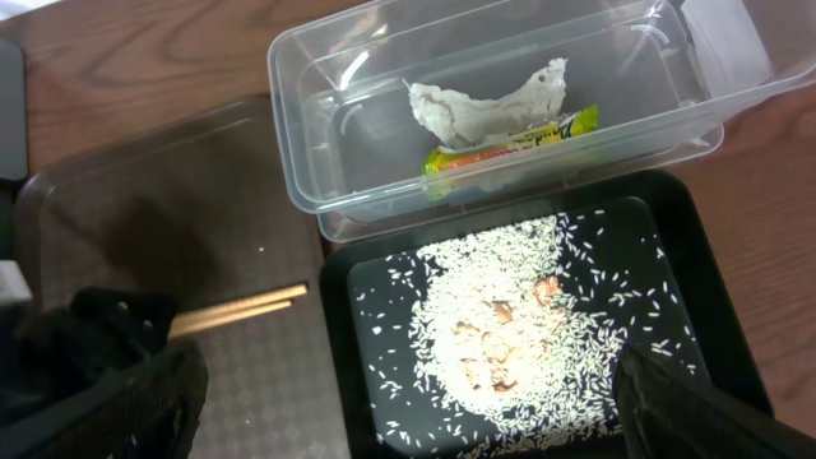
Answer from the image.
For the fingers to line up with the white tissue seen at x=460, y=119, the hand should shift 4.3 cm right.
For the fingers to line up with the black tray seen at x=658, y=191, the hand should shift 18.7 cm right.
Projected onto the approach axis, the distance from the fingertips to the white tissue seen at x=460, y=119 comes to 26.5 cm.
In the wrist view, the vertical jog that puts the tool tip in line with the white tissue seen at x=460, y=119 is 1.3 cm up.
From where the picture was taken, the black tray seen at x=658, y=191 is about 30.5 cm away.
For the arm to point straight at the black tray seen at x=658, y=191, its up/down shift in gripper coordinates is 3.1 cm down.
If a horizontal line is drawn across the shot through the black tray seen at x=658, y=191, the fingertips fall below it.
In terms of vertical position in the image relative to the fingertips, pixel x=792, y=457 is further down.
